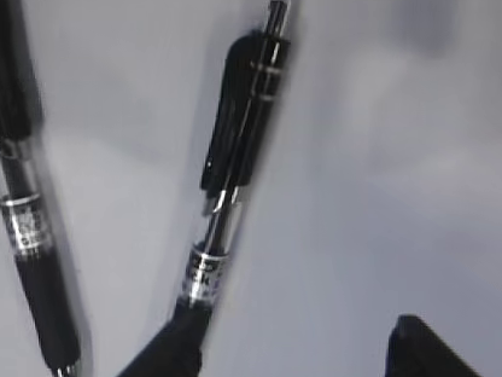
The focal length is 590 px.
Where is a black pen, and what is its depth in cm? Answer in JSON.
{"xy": [257, 57], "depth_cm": 16.1}
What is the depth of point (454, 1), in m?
0.163
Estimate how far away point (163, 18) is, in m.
0.166
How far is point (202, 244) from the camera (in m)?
0.179
